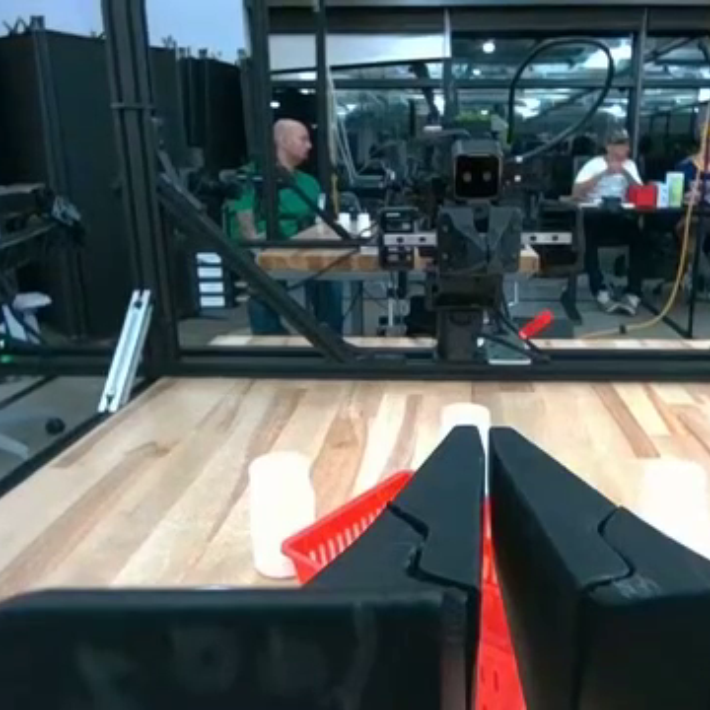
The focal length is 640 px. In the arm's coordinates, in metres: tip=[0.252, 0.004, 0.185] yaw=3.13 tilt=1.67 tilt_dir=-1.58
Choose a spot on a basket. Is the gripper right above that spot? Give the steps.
Basket: at (314, 545)
Where the gripper would land: below the image
Offset right in the image ≈ -0.084 m
Offset up in the image ≈ 0.214 m
Image right, in the arm's axes = (cos(yaw), sin(yaw)) = (cos(3.13), sin(3.13)) = (-1.000, 0.012)
Image up, in the arm's axes = (-sin(yaw), cos(yaw)) = (-0.012, -1.000)
Move = offset right × image right + offset up × image up = -0.084 × (-1.000, 0.012) + 0.214 × (-0.012, -1.000) = (0.081, -0.215) m
Goal = tip + move = (0.252, 0.004) + (0.081, -0.215) = (0.333, -0.211) m
Distance to move = √(0.081² + (-0.215)²) = 0.230 m
Lined up (within 0.02 m)? 0.230 ≥ 0.02, so no
